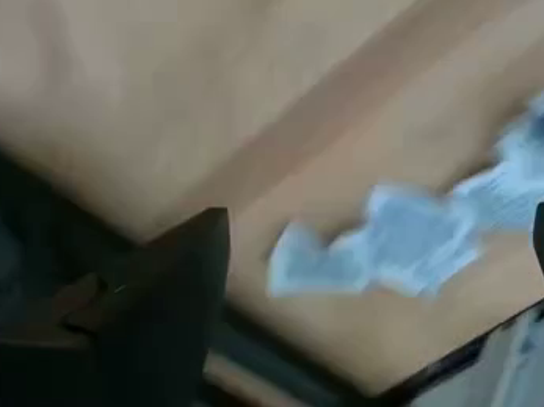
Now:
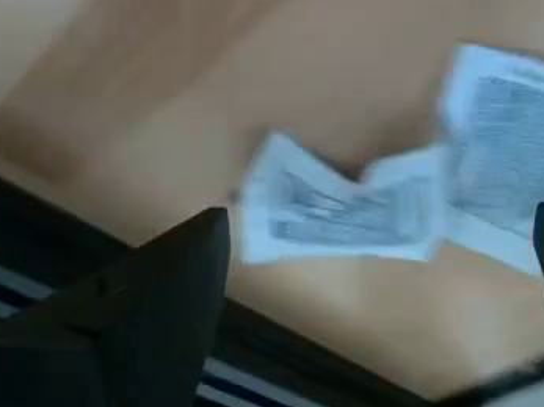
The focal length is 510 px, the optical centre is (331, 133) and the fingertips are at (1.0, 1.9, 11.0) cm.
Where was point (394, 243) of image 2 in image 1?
[346, 281]
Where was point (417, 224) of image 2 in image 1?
[358, 272]
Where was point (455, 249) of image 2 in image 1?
[378, 287]
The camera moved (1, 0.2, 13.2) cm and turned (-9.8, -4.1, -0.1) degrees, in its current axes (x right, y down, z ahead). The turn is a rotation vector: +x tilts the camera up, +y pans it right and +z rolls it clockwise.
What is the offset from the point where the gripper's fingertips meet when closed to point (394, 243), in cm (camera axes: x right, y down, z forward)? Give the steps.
Same point in image 1: (346, 281)
Lens distortion: small
Without the rotation = (346, 281) rotated by (9.8, 4.1, 0.1) degrees = (381, 191)
Shift in y = 191 - 243 = -52 px
Pixels from centre = 191 - 133 = 58 px
Depth = (focal length * move down - pixels from centre * move ahead) / shift = (510 * 0.2 - 58 * 13.2) / (-52) = (102 - 765.6) / (-52) = -663.6 / (-52) = 12.8 cm
Right of the camera = (x - centre x) * depth / focal length = (394 - 331) * 12.8 / 510 = 1.6 cm
Down from the camera = (y - centre y) * depth / focal length = (243 - 133) * 12.8 / 510 = 2.8 cm
From the fingertips = (right, down, depth) - fingertips = (1.6, 2.8, 12.8) - (1.0, 1.9, 11.0) = (0.6, 0.9, 1.8) cm
Is that point where the fingertips would close? maybe
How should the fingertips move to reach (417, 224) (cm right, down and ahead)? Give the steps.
Same point in image 1: (358, 272)
Lens distortion: small
Without the rotation = (358, 272) rotated by (9.8, 4.1, 0.1) degrees = (393, 182)
Shift in y = 182 - 224 = -42 px
Pixels from centre = 182 - 133 = 49 px
Depth = (focal length * move down - pixels from centre * move ahead) / shift = (510 * 0.2 - 49 * 13.2) / (-42) = (102 - 646.8) / (-42) = -544.8 / (-42) = 13.0 cm
Right of the camera = (x - centre x) * depth / focal length = (417 - 331) * 13.0 / 510 = 2.2 cm
Down from the camera = (y - centre y) * depth / focal length = (224 - 133) * 13.0 / 510 = 2.3 cm
From the fingertips = (right, down, depth) - fingertips = (2.2, 2.3, 13.0) - (1.0, 1.9, 11.0) = (1.2, 0.4, 2.0) cm
Is that point where the fingertips would close? no
